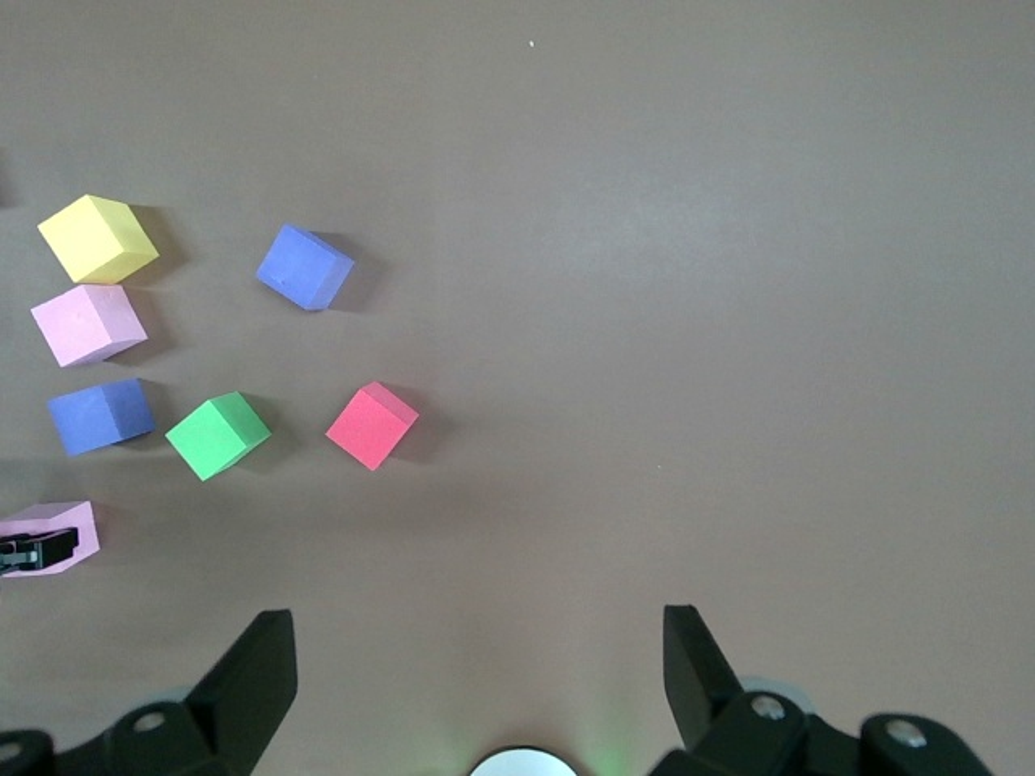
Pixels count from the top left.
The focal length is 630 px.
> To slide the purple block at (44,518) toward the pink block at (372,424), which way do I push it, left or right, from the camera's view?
right
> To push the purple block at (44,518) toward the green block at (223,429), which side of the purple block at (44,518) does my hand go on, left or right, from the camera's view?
left
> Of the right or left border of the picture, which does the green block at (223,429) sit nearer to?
left
